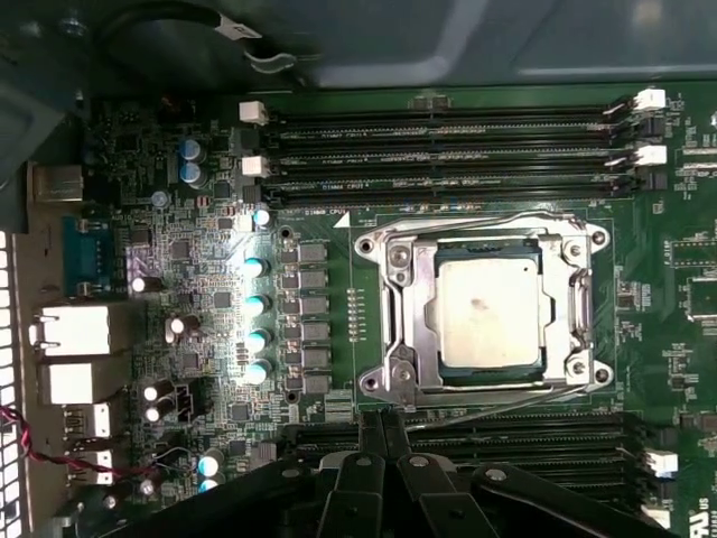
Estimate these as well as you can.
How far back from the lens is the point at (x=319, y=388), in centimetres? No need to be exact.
17 cm
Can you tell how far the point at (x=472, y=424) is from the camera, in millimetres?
179 mm
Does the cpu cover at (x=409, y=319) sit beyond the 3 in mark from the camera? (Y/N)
Y
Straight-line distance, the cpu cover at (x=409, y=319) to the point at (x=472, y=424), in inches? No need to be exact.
2 in
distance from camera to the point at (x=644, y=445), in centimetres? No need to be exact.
17 cm
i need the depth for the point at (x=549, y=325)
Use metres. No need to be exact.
0.17 m
